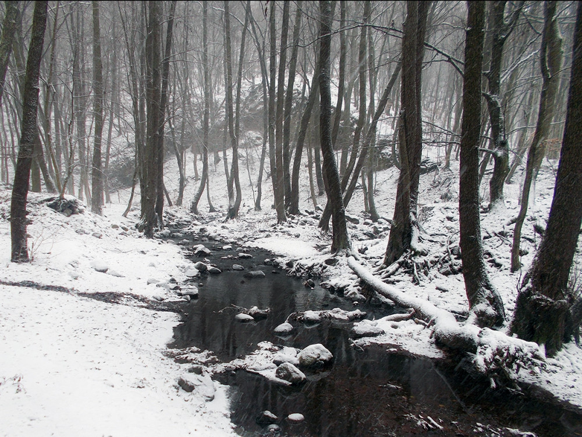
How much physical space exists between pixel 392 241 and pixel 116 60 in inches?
624

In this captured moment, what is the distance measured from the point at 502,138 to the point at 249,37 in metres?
21.6

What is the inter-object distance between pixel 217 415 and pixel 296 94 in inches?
1122

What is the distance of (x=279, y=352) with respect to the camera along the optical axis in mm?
4918

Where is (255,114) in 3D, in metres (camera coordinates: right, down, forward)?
(-3.38, -9.97, 32.00)

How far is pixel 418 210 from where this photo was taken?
9.35m

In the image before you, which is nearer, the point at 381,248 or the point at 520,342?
the point at 520,342

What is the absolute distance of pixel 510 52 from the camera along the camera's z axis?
25.2ft

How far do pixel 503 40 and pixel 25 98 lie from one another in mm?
8838

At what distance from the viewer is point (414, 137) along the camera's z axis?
802 cm

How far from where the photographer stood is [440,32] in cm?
623

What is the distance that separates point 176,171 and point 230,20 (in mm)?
15625

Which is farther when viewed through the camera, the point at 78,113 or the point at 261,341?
the point at 78,113

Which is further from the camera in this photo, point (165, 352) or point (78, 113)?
point (78, 113)

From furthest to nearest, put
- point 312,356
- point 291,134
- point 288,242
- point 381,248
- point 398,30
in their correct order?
point 291,134 → point 288,242 → point 381,248 → point 398,30 → point 312,356

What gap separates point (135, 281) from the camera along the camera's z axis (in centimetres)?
711

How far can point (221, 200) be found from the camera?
26.5 metres

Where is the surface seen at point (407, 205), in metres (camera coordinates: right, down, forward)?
(2.77, -0.31, 7.95)

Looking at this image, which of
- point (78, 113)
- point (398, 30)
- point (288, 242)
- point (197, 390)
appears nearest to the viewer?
point (197, 390)

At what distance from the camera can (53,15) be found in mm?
10750

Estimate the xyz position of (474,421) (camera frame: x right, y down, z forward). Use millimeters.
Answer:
(2015, 2233, 3670)

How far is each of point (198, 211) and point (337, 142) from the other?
10.5 meters

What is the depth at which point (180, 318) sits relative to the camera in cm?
598
